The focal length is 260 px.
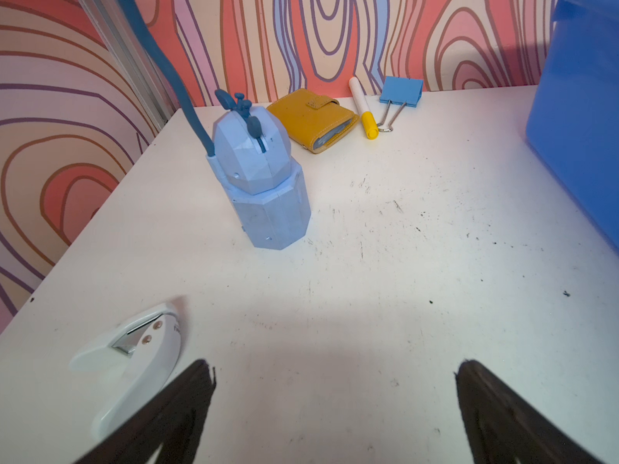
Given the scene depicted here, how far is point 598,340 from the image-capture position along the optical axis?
0.472ft

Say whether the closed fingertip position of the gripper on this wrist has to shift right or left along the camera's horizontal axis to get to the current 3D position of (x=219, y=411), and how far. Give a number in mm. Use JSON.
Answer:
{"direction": "left", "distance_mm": 61}

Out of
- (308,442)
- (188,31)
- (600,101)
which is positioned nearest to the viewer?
(308,442)

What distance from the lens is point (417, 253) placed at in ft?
0.66

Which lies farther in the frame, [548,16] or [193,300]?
[548,16]

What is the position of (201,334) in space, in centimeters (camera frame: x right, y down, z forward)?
(-7.5, 6.7, 19.1)

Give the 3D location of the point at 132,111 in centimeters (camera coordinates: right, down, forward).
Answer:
(-25.6, -16.5, 40.3)

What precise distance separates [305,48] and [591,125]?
1.104 feet

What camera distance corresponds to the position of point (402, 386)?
0.15 m

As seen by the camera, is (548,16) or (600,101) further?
(548,16)

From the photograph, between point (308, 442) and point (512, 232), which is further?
point (512, 232)

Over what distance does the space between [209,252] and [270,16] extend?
1.010 feet

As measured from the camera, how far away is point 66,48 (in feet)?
1.04

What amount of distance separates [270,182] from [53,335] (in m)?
0.19

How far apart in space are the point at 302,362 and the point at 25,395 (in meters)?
0.18

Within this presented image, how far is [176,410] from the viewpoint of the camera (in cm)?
8.3

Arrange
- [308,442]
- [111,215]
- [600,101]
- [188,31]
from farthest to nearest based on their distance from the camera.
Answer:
[188,31], [111,215], [600,101], [308,442]

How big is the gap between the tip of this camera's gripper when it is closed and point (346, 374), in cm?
7.3

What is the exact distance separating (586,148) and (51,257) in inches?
20.16

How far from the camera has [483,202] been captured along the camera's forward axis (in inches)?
8.69

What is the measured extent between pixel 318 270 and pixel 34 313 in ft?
0.74

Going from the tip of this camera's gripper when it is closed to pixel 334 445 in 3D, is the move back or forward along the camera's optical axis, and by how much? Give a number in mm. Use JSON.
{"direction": "forward", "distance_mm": 45}

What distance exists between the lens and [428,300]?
0.18 metres

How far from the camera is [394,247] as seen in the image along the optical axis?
8.18 inches

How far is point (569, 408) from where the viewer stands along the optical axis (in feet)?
0.42

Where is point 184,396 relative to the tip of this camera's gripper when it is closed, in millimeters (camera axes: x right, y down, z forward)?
(-49, 0, -8)

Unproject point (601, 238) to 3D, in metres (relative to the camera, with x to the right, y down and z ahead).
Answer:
(0.228, 0.005, 0.182)
